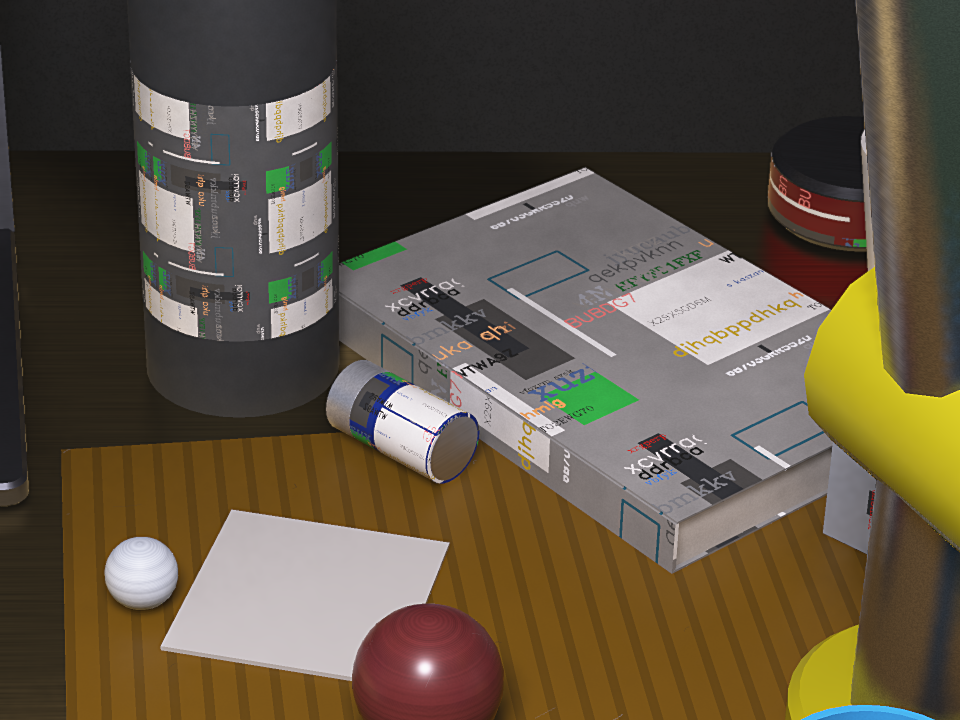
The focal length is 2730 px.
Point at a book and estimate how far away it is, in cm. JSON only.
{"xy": [607, 359], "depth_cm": 121.0}
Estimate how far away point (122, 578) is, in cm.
107.7
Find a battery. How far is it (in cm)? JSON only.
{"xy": [402, 421], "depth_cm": 116.2}
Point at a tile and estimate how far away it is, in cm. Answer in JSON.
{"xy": [299, 592], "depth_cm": 110.3}
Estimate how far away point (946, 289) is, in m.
0.865
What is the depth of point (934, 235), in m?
0.853
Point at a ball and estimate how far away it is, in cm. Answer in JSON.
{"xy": [141, 573], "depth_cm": 107.6}
